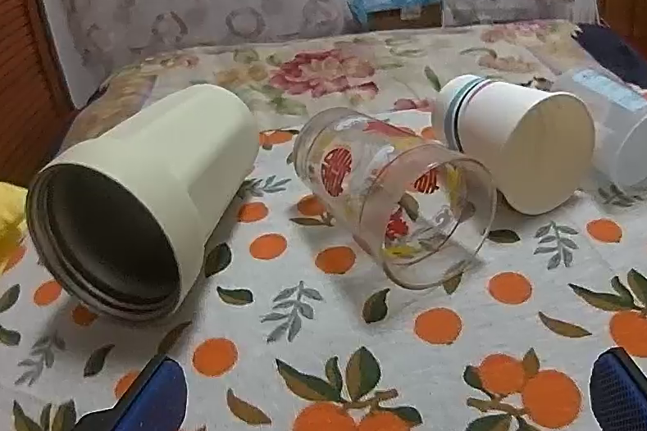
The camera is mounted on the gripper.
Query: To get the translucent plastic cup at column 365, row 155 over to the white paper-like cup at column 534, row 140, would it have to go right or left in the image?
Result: right
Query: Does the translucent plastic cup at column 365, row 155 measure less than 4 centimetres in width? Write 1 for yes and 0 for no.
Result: 0
